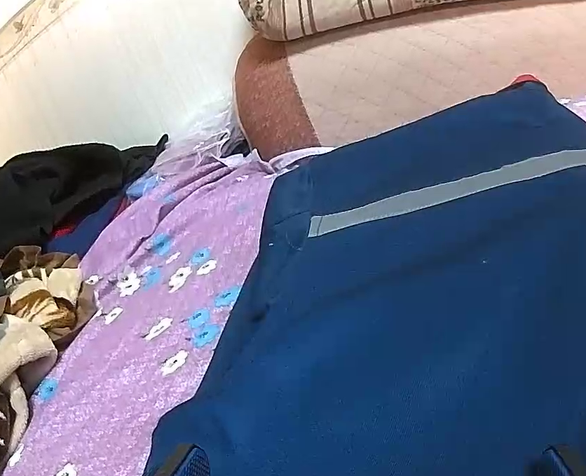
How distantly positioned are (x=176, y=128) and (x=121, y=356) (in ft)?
2.041

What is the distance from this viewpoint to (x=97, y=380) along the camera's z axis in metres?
0.291

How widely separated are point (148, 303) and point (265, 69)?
386 mm

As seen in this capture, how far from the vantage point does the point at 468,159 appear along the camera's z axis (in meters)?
0.254

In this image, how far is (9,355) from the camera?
0.953ft

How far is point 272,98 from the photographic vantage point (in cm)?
59.1

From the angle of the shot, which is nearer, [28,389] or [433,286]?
[433,286]

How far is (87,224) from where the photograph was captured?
23.35 inches

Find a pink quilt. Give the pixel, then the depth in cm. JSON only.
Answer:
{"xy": [448, 64], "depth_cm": 52.6}

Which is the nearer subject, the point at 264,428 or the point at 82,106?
the point at 264,428

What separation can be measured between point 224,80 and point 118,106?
0.240 m

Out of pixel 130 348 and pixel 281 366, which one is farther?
pixel 130 348

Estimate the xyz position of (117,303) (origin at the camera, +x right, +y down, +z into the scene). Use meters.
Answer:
(-0.176, 0.056, 0.398)

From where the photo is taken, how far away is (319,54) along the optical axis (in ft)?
1.835

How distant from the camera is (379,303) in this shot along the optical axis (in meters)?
0.175

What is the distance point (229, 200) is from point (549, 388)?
439 millimetres

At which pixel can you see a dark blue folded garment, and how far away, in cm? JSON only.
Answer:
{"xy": [448, 309], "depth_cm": 15.7}

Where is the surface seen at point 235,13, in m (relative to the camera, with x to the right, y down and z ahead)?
(-0.129, -0.442, 0.757)

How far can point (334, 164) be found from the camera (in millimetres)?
318
